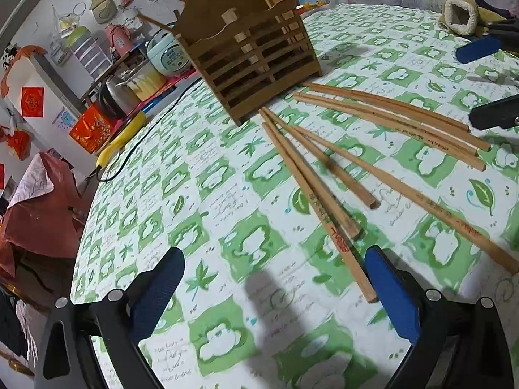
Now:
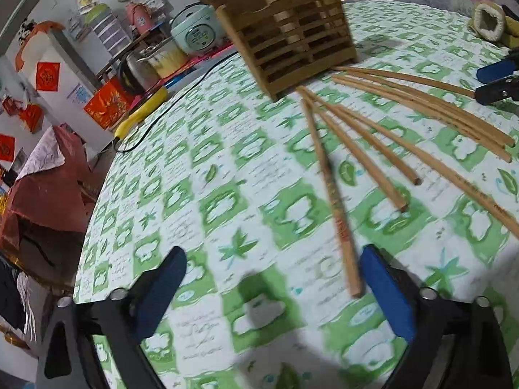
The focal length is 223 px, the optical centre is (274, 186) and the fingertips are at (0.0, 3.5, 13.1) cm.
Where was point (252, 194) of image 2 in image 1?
[213, 226]
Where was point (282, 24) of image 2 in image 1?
[242, 45]
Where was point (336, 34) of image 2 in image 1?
[298, 49]
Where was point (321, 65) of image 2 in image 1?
[283, 84]
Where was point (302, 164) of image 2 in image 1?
[258, 194]
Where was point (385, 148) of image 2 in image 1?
[341, 171]
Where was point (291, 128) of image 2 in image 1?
[251, 154]
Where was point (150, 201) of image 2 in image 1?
[128, 232]
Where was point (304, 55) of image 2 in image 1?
[266, 74]
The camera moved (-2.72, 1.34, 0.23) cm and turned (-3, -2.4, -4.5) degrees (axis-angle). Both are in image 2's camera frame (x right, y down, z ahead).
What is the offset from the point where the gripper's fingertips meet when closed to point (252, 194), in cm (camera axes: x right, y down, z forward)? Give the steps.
Match in image 1: (213, 226)
Lens distortion: too large to triangulate
Depth by eye ≈ 17.6 cm
Right of the camera = (x - centre x) · depth / focal length = (252 - 274) · 17.6 / 223 = -1.7 cm
Down from the camera = (y - centre y) · depth / focal length = (194 - 186) · 17.6 / 223 = 0.6 cm
From the fingertips = (right, down, depth) - fingertips = (-1.7, 0.6, 17.6) - (0.0, 3.5, 13.1) = (-1.7, -2.9, 4.5) cm
Is that point where the fingertips would close? no
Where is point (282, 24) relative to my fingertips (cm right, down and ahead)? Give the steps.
Match in image 1: (242, 45)
Lens distortion: too large to triangulate
Depth by eye ≈ 20.5 cm
Right of the camera ≈ 0.9 cm
Down from the camera ≈ -18.5 cm
From the fingertips = (right, down, depth) - fingertips = (0.9, -18.5, 20.5) - (0.0, 3.5, 13.1) = (0.9, -22.0, 7.4) cm
Is that point where the fingertips would close? no
